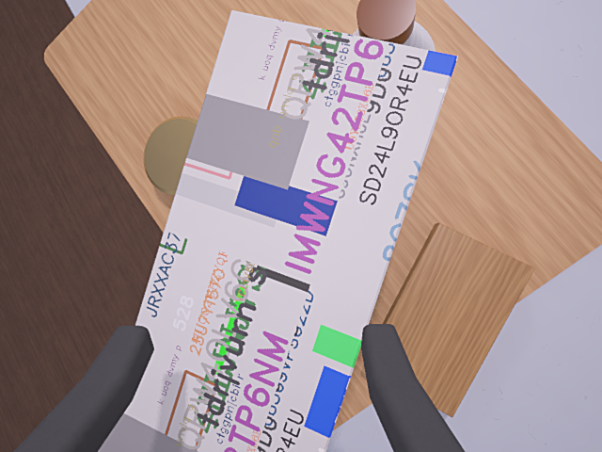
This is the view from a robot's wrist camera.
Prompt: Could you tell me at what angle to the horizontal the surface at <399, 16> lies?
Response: Approx. 0°

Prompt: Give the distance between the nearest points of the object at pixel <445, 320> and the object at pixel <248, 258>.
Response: Approx. 1.2 centimeters

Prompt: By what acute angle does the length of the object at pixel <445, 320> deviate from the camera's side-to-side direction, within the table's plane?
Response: Approx. 63°

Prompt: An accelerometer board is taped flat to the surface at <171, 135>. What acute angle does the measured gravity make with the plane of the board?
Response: Approx. 90°

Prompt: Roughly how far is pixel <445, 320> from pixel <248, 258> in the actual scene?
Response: Approx. 24.7 centimeters

